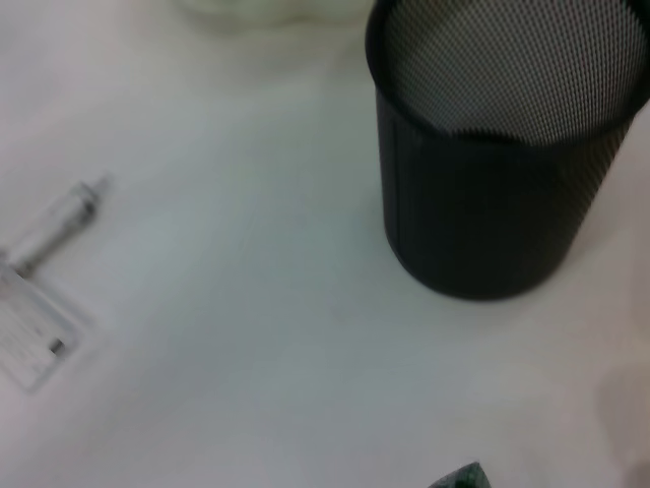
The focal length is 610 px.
The pen holder at (498, 183) sits 6.8 in from the camera.
The spot at pixel (297, 165) sits 11.3 in from the camera.
The spot at pixel (561, 278) sits 9.8 in from the camera.
The spot at pixel (69, 393) sits 9.8 in from the camera.
